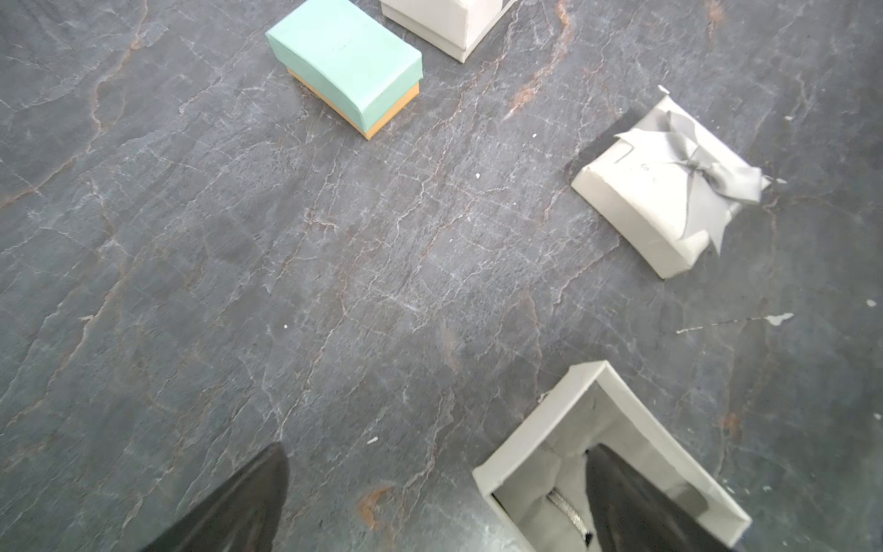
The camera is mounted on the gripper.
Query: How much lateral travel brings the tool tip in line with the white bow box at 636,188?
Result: 107 mm right
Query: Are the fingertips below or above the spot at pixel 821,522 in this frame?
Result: Above
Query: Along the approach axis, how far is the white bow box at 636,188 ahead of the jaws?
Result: About 107 mm
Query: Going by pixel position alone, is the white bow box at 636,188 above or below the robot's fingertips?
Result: Above
